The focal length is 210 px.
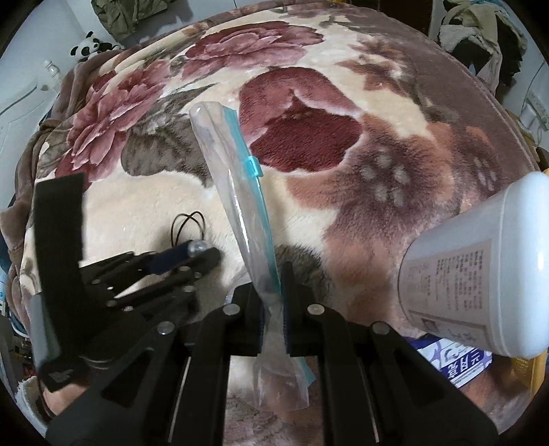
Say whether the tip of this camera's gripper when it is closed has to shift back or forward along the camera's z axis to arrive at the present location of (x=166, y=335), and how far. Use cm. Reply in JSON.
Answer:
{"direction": "back", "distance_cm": 6.8}

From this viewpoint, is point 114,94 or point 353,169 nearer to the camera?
point 353,169

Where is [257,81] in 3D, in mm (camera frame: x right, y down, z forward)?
(-25, -239, 309)

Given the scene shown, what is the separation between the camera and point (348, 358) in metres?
0.051

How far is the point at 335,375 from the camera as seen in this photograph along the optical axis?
1.78 inches

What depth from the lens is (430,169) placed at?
0.585 feet

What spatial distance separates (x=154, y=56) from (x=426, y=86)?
0.825 m

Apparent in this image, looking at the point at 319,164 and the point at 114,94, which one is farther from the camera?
the point at 114,94

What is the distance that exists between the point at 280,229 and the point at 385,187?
0.359ft

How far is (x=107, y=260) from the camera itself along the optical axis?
15.2cm

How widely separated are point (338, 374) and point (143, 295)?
0.118m

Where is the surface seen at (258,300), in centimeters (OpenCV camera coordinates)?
(-0.6, 3.6, 8.8)

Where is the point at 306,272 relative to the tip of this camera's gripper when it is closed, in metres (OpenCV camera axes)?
(0.028, 0.007, 0.038)

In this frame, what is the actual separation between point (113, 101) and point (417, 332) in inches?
35.87

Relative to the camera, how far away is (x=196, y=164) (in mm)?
254

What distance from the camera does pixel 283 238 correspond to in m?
0.183

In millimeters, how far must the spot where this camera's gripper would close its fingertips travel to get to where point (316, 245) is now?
59

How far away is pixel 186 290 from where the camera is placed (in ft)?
0.392

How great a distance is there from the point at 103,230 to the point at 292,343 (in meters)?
0.317

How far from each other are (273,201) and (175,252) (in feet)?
0.340

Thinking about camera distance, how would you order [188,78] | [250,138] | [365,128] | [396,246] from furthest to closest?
[188,78]
[250,138]
[365,128]
[396,246]

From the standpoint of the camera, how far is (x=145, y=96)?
0.436 m

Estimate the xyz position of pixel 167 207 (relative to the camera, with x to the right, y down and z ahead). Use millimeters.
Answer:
(-124, -14, 230)

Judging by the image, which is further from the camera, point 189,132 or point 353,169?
point 189,132

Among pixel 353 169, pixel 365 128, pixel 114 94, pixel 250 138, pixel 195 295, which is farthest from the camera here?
pixel 114 94

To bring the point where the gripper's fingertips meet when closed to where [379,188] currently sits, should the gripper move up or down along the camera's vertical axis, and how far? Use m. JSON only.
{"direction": "up", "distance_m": 0.066}

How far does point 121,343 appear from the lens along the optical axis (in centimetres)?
6.9
